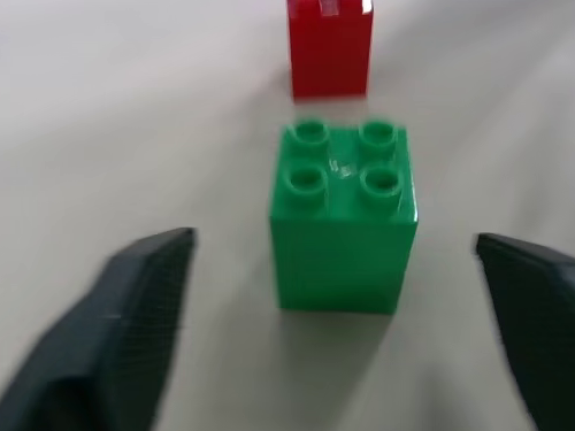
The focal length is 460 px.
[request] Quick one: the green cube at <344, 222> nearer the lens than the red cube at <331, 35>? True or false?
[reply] True.
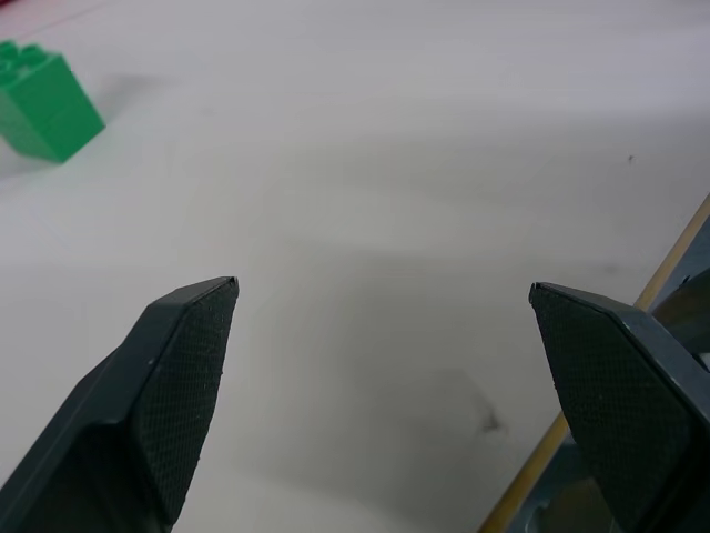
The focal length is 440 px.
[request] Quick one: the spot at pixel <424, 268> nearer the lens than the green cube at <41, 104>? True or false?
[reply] True.
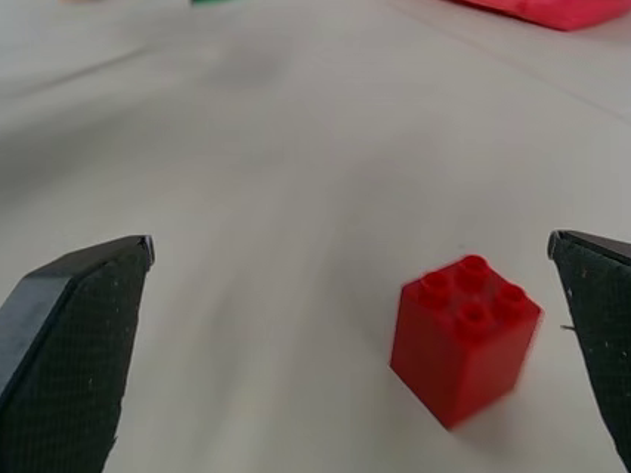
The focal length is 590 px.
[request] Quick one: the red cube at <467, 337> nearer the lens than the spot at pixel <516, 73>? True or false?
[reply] True.
